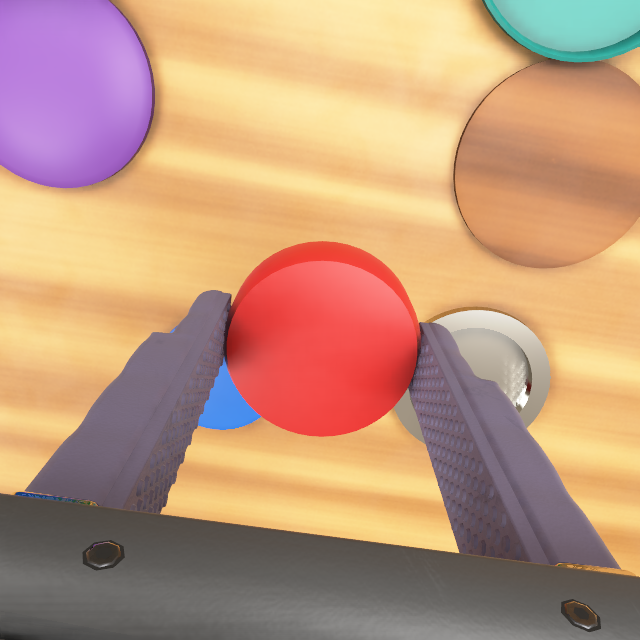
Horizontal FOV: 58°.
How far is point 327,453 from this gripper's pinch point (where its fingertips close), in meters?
0.150

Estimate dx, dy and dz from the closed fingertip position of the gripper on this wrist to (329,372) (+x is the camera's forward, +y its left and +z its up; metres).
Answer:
(-0.016, -0.003, -0.011)

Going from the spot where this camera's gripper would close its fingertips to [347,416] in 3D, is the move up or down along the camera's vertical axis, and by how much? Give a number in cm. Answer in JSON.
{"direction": "down", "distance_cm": 2.7}

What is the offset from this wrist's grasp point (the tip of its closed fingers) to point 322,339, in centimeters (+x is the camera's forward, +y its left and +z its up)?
(-2.0, 0.0, 0.0)

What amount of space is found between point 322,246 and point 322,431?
65 mm

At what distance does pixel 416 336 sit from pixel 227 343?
63mm

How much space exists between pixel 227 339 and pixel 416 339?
0.063 meters

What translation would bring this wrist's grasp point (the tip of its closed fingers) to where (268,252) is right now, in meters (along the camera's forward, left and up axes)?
(0.090, 0.027, 0.042)

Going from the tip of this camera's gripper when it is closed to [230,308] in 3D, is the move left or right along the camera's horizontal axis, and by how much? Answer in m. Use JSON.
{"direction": "left", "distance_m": 0.030}

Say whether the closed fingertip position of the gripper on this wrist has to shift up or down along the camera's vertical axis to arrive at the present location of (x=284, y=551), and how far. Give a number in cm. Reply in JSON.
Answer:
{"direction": "down", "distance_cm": 2.3}

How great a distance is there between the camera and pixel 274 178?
285mm

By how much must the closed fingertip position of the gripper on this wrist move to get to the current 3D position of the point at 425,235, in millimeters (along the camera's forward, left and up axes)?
(87, -54, 50)

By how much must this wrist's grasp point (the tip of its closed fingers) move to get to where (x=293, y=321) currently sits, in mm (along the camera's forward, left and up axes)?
(-22, 9, 6)

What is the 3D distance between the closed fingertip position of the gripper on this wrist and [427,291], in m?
0.114

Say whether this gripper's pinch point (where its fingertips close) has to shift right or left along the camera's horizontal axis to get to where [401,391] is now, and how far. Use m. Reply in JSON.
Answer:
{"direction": "right", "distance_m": 0.028}

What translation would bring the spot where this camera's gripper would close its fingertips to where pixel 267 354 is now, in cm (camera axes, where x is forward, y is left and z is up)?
(-1.8, 1.8, -0.5)

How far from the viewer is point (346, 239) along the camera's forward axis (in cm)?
29.6

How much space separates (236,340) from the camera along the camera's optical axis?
190 mm

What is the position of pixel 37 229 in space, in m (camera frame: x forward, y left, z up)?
(0.295, 0.146, 0.047)

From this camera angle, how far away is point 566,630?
68 millimetres
